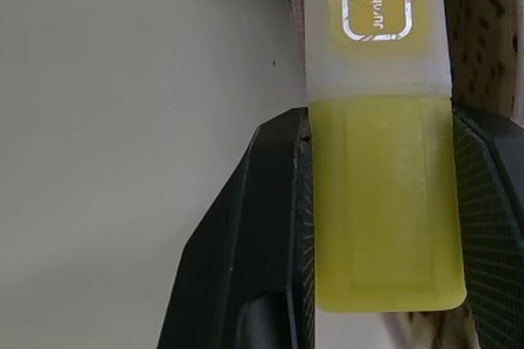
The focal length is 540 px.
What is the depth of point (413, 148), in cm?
8.9
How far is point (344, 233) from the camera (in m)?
0.088
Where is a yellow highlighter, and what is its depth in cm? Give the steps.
Pixel: (376, 47)
Edge pixels: (305, 42), (444, 35)
Apparent span = √((444 - 305)² + (42 - 35)²) = 139 px
Real span ≈ 2.4 cm
Depth = focal length × real span / apparent span = 540 × 2.4 / 139 = 9.3 cm
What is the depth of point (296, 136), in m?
0.084
